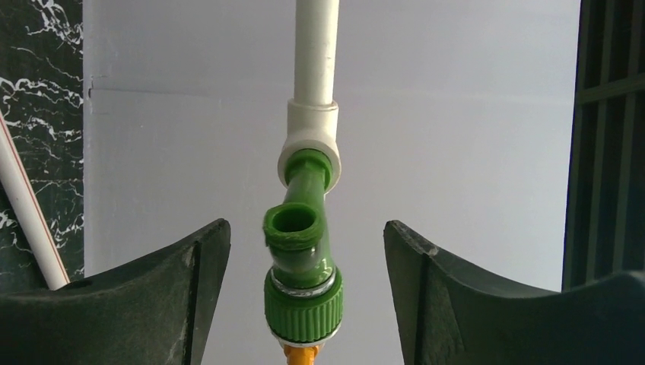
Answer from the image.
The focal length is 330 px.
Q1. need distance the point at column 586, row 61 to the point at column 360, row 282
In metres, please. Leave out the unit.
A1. 1.938

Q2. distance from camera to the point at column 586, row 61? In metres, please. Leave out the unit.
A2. 1.764

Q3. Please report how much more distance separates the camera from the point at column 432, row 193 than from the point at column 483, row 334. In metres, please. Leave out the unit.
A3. 0.611

